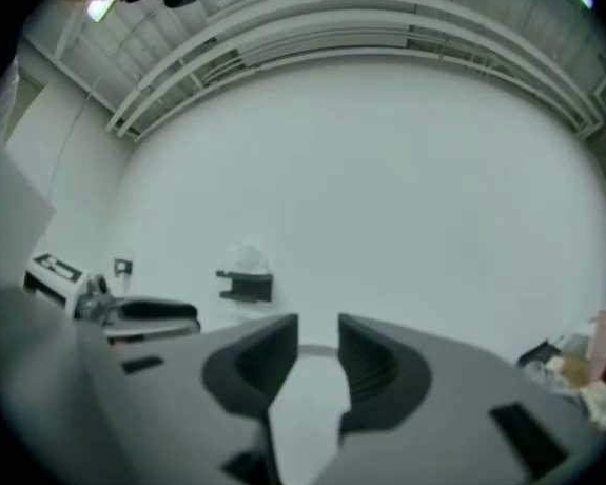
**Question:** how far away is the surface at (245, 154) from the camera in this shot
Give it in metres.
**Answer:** 0.691 m.

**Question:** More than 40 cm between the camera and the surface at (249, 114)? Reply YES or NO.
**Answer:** YES.

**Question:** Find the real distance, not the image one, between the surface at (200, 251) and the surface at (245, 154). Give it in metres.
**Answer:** 0.497 m.

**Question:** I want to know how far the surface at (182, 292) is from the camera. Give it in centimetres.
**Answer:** 63.7 cm.

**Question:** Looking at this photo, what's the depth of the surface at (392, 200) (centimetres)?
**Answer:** 48.3 cm.

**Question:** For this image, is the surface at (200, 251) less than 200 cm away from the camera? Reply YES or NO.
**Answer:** YES.

